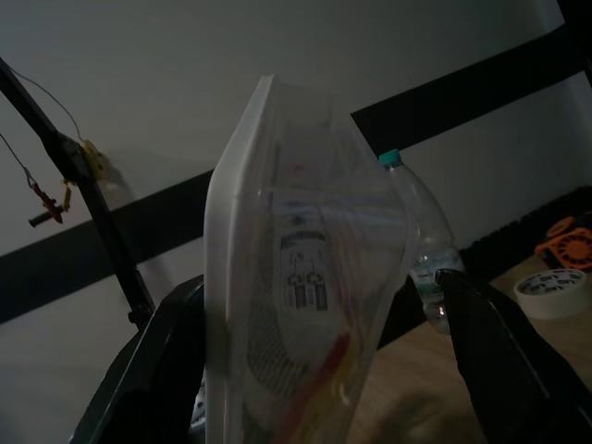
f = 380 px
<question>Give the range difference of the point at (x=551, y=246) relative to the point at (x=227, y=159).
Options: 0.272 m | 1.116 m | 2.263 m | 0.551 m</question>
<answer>0.551 m</answer>
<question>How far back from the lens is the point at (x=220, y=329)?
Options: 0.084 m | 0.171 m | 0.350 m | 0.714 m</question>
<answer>0.084 m</answer>
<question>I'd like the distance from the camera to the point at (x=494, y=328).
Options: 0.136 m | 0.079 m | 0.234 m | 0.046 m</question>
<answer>0.079 m</answer>
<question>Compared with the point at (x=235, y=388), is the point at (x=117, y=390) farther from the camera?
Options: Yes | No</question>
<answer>No</answer>
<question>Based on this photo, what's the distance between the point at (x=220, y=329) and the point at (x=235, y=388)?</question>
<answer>0.017 m</answer>
